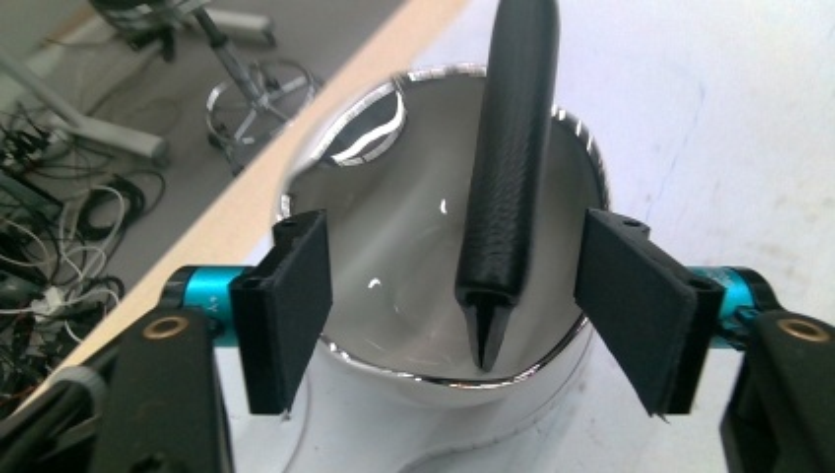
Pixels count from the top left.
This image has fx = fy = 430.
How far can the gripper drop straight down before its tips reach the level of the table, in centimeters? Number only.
12.2

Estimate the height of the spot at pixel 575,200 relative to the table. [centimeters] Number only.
7.1

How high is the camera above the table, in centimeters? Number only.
22.4

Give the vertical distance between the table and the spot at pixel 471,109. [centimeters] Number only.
9.1

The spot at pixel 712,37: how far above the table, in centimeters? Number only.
0.0

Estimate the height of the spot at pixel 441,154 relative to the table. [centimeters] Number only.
7.6

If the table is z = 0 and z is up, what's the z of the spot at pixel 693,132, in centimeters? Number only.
0.0

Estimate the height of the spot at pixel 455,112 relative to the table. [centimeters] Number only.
9.1

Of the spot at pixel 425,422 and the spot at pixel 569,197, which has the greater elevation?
spot at pixel 569,197

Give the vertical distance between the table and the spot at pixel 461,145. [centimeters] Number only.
7.7

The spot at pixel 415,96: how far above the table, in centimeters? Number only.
10.4

